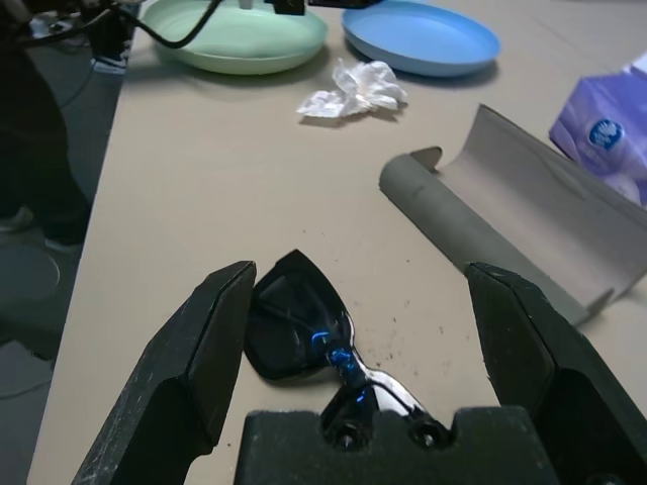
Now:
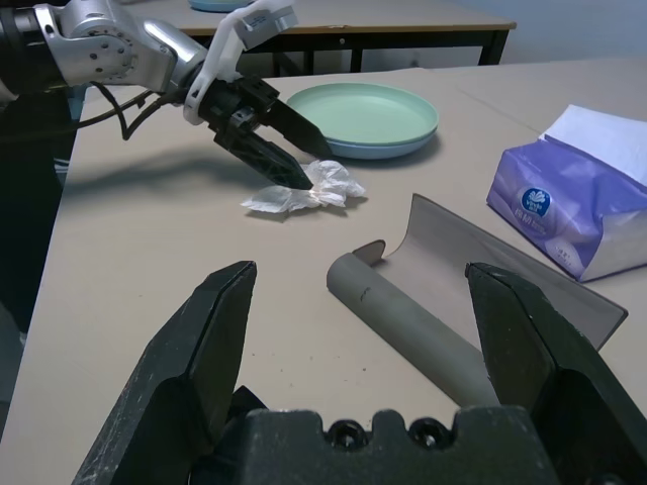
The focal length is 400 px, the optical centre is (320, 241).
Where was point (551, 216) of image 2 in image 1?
[619, 151]
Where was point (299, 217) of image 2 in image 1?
[353, 123]
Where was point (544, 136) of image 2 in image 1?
[629, 68]
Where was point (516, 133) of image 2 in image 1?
[591, 74]
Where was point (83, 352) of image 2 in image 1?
[148, 203]
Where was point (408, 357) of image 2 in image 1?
[452, 255]
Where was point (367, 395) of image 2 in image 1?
[408, 280]
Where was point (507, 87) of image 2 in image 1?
[591, 26]
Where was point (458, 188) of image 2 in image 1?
[520, 117]
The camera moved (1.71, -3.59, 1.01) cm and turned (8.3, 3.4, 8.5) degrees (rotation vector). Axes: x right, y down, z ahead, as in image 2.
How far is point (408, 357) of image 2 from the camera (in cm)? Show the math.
Match in image 1: (452, 255)
Lens distortion: small
With the camera's turn undone = (452, 255) rotated by (-8.3, -3.4, -8.5) degrees = (433, 295)
Disparity in y = 295 - 357 = -62 px
Pixels from centre = 295 - 241 = 54 px
Depth = (focal length × move down - pixels from centre × move ahead) / disparity = (400 × (-3.59) - 54 × 1.01) / (-62) = (-1436 - 54.54) / (-62) = -1490.54 / (-62) = 24.0 cm
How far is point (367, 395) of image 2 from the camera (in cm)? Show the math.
Match in image 1: (408, 280)
Lens distortion: small
With the camera's turn undone = (408, 280) rotated by (-8.3, -3.4, -8.5) degrees = (394, 327)
Disparity in y = 327 - 395 = -68 px
Pixels from centre = 327 - 241 = 86 px
Depth = (focal length × move down - pixels from centre × move ahead) / disparity = (400 × (-3.59) - 86 × 1.01) / (-68) = (-1436 - 86.86) / (-68) = -1522.86 / (-68) = 22.4 cm
